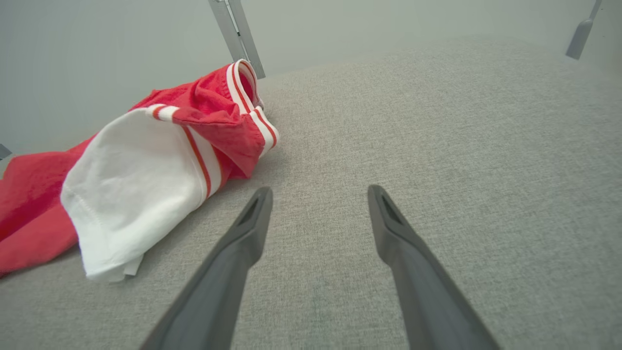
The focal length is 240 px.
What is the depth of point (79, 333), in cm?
15.5
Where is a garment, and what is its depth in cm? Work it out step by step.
Location: (188, 141)
Edge pixels: (112, 122), (178, 222)
Size in pixels = √((178 - 112)² + (222 - 122)²) = 120 px
Real size ≈ 8.2 cm
Depth = focal length × real size / size in pixels = 240 × 8.2 / 120 = 16.4 cm
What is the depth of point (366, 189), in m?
0.184
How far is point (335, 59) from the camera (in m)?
0.718
